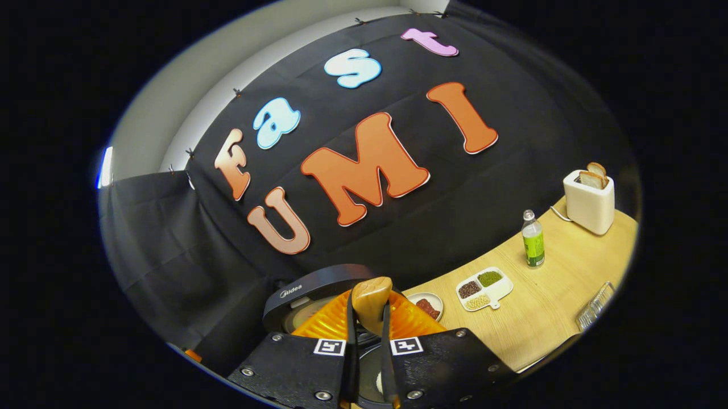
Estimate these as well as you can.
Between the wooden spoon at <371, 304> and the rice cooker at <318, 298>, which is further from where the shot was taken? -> the rice cooker
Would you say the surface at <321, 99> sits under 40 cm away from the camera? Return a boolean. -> false
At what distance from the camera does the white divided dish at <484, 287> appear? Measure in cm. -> 41.4 cm
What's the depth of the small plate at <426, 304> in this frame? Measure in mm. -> 507 mm
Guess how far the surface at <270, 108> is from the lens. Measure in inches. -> 23.0 in
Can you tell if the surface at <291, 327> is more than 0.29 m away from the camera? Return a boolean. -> false
